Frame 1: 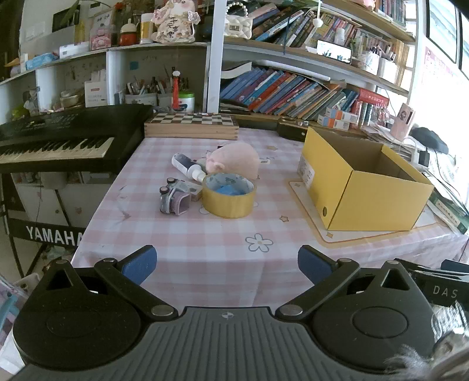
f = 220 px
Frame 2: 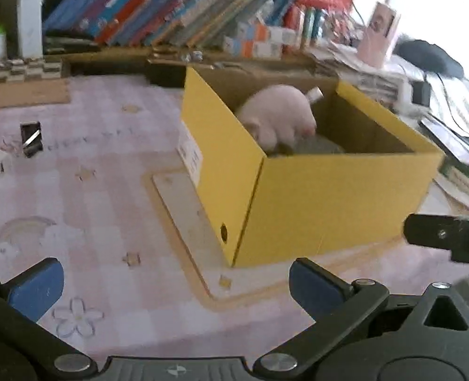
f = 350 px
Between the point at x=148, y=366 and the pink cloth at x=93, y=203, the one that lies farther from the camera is the pink cloth at x=93, y=203.
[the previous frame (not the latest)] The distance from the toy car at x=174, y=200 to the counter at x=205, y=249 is 9.3 centimeters.
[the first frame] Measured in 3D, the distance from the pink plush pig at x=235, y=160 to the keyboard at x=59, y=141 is 59.3 centimeters.
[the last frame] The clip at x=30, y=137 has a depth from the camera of 38.4 centimeters.
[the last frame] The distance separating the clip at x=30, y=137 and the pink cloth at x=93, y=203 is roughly 13.5 centimeters.
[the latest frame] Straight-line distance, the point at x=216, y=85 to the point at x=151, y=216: 18.9 centimeters.
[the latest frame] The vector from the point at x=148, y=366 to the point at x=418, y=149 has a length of 40.5 centimeters.
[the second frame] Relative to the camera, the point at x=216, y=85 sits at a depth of 43.2 centimeters.
